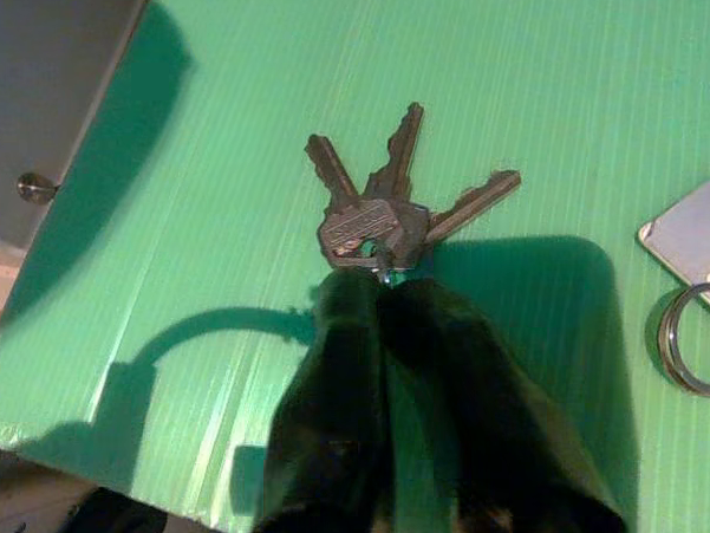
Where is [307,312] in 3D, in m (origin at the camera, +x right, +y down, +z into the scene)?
(-0.011, 0.011, 0.112)

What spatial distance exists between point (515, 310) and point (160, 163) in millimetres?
103

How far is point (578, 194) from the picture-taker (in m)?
0.111

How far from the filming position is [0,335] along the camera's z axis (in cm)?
12.5

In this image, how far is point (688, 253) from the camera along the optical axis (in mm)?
100

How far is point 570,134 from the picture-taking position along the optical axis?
116mm

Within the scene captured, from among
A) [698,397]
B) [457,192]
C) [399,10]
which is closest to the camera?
[698,397]

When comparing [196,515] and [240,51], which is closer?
[196,515]

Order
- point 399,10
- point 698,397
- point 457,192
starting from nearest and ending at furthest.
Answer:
point 698,397, point 457,192, point 399,10

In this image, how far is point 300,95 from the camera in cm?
13.5

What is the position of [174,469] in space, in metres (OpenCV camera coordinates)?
(-0.040, 0.045, 0.106)

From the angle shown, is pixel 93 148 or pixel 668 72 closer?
pixel 668 72

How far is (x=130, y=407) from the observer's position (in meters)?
0.112

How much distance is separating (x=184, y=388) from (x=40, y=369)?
0.040 meters

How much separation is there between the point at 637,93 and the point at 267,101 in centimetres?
9.7

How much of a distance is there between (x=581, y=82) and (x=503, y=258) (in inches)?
2.08

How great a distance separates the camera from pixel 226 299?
11.7 centimetres

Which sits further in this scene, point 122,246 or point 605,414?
point 122,246

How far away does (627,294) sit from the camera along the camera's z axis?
101 mm

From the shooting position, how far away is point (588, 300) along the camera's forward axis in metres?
0.102

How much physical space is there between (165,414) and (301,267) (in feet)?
0.152

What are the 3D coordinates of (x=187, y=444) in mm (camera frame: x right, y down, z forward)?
(-38, 40, 107)

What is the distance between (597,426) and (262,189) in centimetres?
9.5
